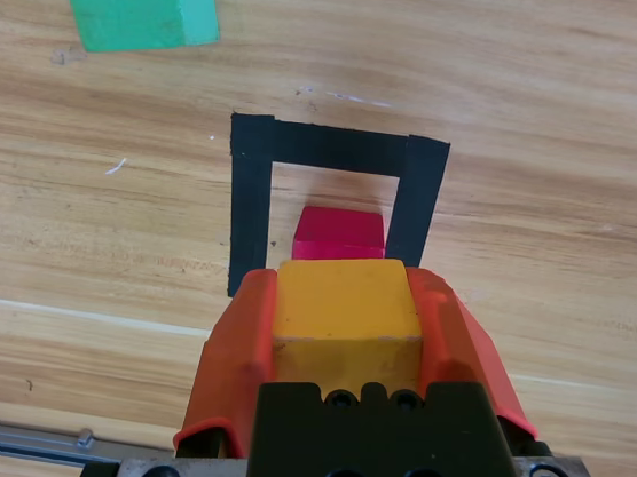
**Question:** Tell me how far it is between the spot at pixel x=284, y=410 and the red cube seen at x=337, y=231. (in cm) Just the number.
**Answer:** 13.3

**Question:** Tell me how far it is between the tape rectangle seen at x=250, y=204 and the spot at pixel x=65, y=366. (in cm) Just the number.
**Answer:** 17.9

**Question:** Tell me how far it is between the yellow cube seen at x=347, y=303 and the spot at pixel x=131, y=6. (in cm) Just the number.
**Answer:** 12.7

